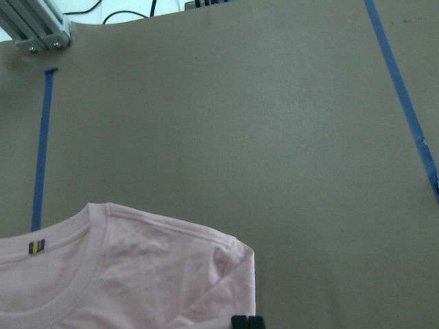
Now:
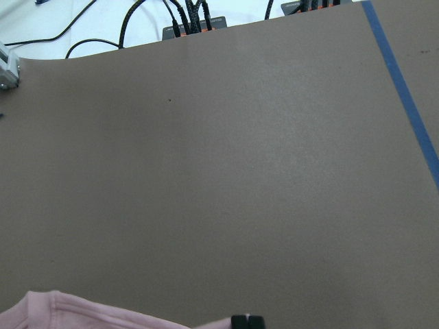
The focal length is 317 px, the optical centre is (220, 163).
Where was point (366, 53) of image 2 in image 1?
[359, 21]
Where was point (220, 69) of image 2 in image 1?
[237, 33]
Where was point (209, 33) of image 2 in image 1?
[229, 4]
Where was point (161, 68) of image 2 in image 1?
[188, 32]
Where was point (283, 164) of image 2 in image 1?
[288, 108]
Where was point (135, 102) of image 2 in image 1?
[167, 60]
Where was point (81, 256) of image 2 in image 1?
[128, 176]
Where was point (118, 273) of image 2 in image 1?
[158, 188]
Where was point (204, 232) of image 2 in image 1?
[225, 159]
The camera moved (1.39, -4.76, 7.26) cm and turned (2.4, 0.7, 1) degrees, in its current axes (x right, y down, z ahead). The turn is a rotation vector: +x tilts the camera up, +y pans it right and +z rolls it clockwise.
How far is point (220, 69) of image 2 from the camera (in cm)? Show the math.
Match in image 1: (237, 33)
Lens distortion: small
Without the rotation = (237, 33) rotated by (-2.4, -0.7, -1) degrees = (231, 48)
Parallax in y = 48 − 69 = -21 px
Pixels from centre = 48 − 163 = -115 px
Depth = (focal length × move down − pixels from centre × move ahead) ÷ parallax = (317 × (-4.76) − (-115) × 7.26) ÷ (-21) = (-1508.92 − (-834.9)) ÷ (-21) = -674.02 ÷ (-21) = 32.1 cm
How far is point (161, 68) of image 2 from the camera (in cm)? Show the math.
Match in image 1: (188, 32)
Lens distortion: small
Without the rotation = (188, 32) rotated by (-2.4, -0.7, -1) degrees = (182, 48)
Parallax in x = 182 − 161 = 21 px
Pixels from centre = 182 − 220 = -38 px
Depth = (focal length × move right − pixels from centre × move ahead) ÷ parallax = (317 × 1.39 − (-38) × 7.26) ÷ 21 = (440.63 − (-275.88)) ÷ 21 = 716.51 ÷ 21 = 34.1 cm
